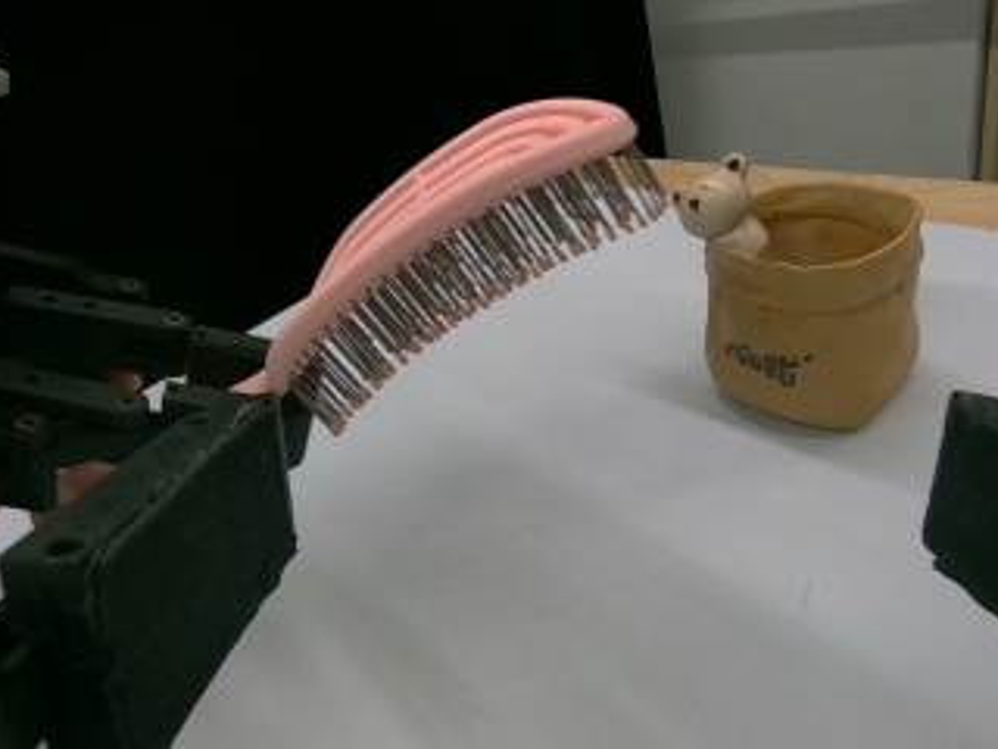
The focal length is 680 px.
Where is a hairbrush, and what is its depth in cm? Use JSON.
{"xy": [453, 235], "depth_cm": 18.0}
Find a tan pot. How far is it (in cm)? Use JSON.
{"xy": [815, 301], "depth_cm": 23.6}
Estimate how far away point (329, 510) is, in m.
0.321
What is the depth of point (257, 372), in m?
0.215
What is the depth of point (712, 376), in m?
0.321
